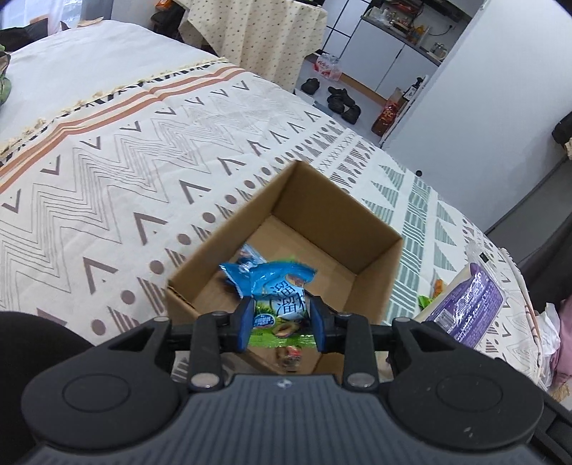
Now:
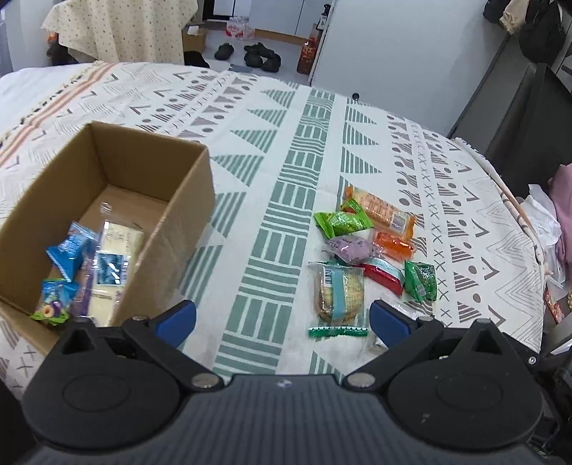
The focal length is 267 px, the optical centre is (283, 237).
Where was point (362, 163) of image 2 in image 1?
[446, 260]
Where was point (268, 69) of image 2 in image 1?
[347, 119]
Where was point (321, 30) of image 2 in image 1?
[406, 100]
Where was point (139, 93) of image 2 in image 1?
[274, 118]
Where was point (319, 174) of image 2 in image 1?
[421, 263]
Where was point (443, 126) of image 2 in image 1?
[484, 222]
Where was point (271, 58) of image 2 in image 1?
[353, 109]
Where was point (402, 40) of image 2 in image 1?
[476, 136]
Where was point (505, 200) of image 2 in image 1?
[527, 312]
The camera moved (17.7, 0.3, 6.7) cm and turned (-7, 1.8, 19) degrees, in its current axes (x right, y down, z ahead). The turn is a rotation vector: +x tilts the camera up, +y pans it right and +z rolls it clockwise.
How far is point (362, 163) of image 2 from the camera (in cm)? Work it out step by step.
Same point in image 1: (446, 260)
Lens distortion: too large to triangulate
Depth ≈ 40.9 cm
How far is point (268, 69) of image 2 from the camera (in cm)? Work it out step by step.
Same point in image 1: (347, 119)
Lens distortion: too large to triangulate
Depth ≈ 156.8 cm
